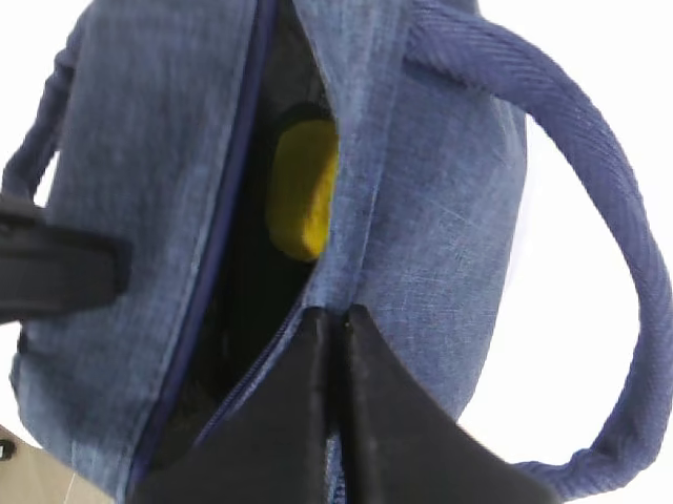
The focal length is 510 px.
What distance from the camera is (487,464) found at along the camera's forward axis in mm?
63

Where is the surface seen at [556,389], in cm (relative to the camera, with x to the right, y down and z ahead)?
(12.3, 8.8, 29.3)

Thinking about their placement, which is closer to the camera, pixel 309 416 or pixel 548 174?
pixel 309 416

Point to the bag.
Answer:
(442, 210)

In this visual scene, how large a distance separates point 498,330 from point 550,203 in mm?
80

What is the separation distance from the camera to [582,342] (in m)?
0.29

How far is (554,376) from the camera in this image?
0.29 metres

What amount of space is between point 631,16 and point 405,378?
0.982 feet

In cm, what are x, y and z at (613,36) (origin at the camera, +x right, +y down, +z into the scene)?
(15.7, -11.3, 29.8)

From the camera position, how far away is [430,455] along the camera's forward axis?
65 mm

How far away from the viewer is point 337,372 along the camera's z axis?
10.8 cm

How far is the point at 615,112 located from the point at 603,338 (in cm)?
12.7

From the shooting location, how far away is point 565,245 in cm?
29.7

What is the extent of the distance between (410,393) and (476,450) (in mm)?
17

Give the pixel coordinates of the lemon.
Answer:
[300,189]

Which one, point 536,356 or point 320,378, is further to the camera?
point 536,356

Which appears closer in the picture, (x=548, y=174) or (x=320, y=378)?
(x=320, y=378)

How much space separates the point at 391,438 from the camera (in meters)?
0.07

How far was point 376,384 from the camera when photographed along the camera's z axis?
3.32 inches
